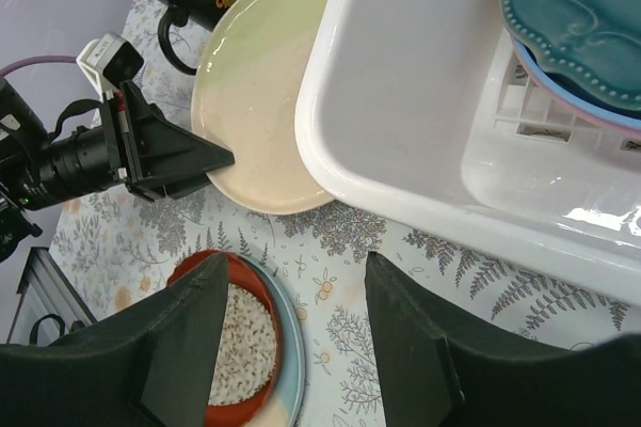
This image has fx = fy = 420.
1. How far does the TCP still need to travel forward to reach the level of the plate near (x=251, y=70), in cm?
25.9 centimetres.
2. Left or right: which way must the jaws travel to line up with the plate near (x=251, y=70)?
Left.
